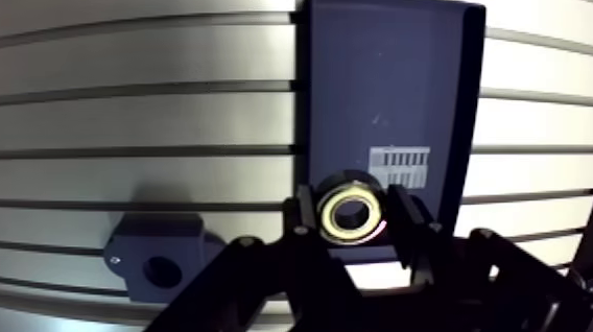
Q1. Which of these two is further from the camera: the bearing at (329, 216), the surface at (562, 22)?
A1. The surface at (562, 22).

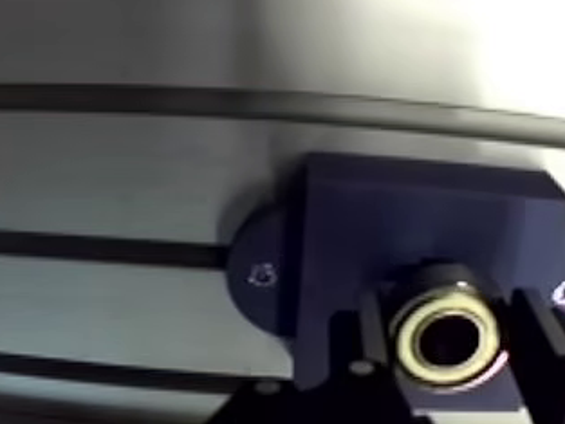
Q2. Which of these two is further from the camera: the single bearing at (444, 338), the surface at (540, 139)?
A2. The surface at (540, 139).

